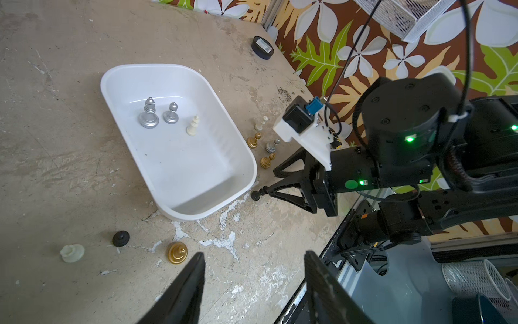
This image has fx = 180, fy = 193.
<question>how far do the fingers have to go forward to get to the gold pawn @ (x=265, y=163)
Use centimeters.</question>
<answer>29</answer>
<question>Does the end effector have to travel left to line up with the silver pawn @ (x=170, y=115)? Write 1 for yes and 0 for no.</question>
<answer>1</answer>
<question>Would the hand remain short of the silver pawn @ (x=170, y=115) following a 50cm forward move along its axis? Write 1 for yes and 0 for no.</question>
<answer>0</answer>
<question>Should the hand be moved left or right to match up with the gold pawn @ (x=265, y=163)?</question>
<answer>right</answer>
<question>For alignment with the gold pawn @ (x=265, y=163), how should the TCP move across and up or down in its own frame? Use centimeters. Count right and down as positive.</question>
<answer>2, 10</answer>
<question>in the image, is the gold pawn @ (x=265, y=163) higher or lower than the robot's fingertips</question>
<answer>higher</answer>
